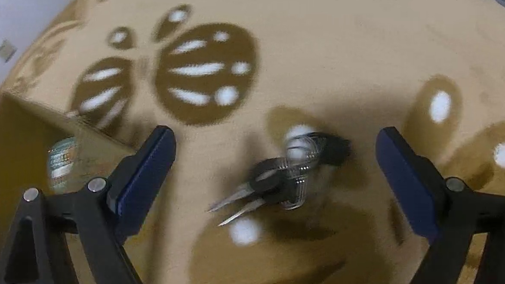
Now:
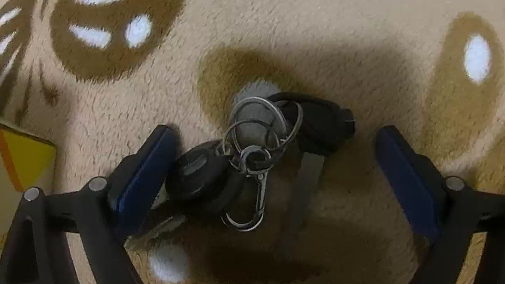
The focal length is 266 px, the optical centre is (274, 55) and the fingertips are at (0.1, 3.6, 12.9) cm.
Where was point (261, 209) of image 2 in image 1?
[301, 196]
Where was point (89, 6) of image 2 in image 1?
[185, 76]
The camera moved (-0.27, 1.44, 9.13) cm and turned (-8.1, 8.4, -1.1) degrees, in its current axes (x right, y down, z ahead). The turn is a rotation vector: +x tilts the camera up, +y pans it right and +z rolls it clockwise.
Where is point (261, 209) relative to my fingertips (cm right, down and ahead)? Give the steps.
In image 1: (301, 196)
Lens distortion: too large to triangulate
Estimated depth ≈ 9.0 cm
Right of the camera ≈ -0.5 cm
Down from the camera ≈ 5.9 cm
Offset = (right, down, depth) - fingertips = (-0.5, 5.9, 9.0) - (0.1, 3.6, 12.9) = (-0.6, 2.3, -3.9) cm
Between the fingers? maybe
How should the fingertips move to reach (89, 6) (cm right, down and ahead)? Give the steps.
In image 1: (185, 76)
Lens distortion: too large to triangulate
Estimated depth ≈ 13.5 cm
Right of the camera ≈ -11.6 cm
Down from the camera ≈ -3.1 cm
Offset = (right, down, depth) - fingertips = (-11.6, -3.1, 13.5) - (0.1, 3.6, 12.9) = (-11.7, -6.7, 0.6) cm
Between the fingers? no
